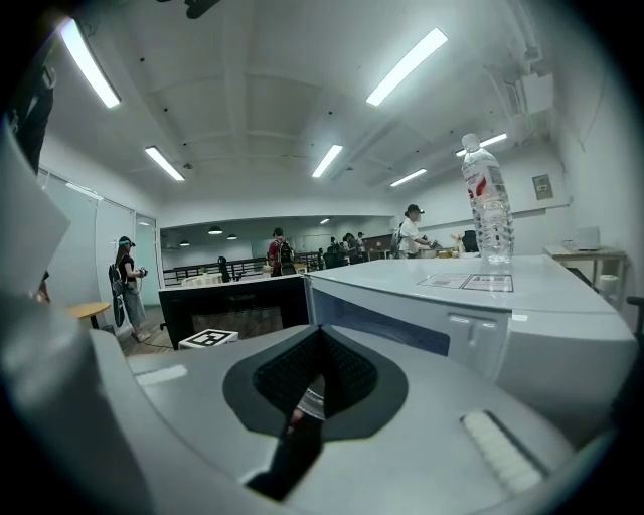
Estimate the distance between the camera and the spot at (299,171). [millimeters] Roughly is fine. 4269
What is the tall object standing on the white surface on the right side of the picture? It is a clear plastic bottle with a red and white label.
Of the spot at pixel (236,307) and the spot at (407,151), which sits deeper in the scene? spot at (407,151)
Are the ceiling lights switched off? No, they're on.
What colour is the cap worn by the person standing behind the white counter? Black
